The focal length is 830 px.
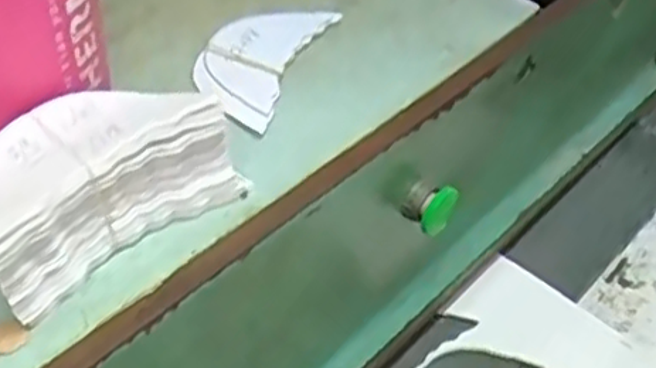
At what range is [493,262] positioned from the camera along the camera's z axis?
0.81 metres

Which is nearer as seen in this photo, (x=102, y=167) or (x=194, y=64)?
(x=102, y=167)

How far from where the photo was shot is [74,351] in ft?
1.34

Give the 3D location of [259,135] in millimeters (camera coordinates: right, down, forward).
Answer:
(-44, -32, 539)

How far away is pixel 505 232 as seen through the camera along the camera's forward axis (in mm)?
791

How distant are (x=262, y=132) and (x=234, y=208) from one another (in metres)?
0.07

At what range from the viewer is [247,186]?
50.2cm

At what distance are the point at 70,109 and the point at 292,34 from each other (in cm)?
22.8

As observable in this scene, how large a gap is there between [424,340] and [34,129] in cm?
44.5

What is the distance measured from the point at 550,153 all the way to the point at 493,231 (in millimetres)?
153

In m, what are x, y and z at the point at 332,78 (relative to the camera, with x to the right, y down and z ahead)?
(0.003, -0.075, 0.590)

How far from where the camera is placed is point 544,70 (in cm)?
80.6

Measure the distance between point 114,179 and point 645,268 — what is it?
629mm

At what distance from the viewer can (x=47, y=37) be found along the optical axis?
441 mm

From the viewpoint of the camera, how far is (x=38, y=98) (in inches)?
17.93

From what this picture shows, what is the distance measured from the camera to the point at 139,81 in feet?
1.95

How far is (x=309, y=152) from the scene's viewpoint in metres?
0.52

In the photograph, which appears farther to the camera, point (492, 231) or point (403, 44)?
point (492, 231)

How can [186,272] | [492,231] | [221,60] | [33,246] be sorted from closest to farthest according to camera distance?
1. [33,246]
2. [186,272]
3. [221,60]
4. [492,231]

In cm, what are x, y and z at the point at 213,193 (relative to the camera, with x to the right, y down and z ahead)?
(-6.6, 0.5, 47.9)

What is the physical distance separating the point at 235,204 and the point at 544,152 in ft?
1.57

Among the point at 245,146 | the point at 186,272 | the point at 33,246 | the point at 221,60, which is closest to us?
the point at 33,246

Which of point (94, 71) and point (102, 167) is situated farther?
point (94, 71)
